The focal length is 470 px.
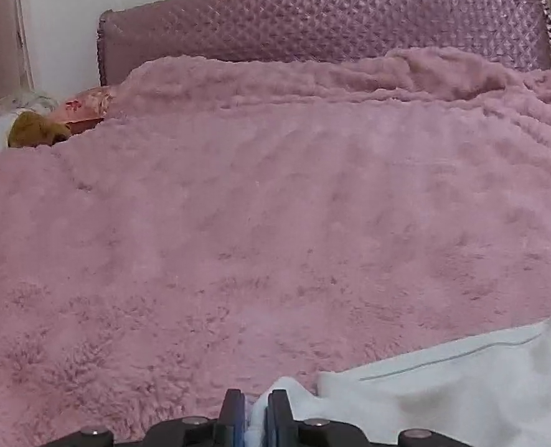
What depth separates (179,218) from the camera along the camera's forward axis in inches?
21.08

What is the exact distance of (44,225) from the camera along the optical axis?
1.830 ft

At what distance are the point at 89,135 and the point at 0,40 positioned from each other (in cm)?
62.2

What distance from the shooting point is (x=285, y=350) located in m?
0.292

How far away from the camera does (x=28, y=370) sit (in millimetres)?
282

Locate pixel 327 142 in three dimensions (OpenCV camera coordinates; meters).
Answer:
(0.090, -0.142, 0.802)

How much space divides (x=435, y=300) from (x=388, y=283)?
44 mm

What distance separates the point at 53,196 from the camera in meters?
0.703

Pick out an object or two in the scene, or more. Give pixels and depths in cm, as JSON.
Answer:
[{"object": "pink plush blanket", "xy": [251, 231], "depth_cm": 48.1}]

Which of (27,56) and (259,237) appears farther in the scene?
(27,56)

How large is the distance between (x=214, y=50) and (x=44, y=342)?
175.3cm

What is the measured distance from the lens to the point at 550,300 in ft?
1.006

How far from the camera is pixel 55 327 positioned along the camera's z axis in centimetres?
32.7

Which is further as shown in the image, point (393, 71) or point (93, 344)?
point (393, 71)

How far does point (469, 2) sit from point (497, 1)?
12.4 centimetres

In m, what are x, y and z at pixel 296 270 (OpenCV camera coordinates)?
(0.018, 0.040, 0.395)

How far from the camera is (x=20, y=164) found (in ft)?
2.947

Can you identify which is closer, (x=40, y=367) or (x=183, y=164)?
(x=40, y=367)
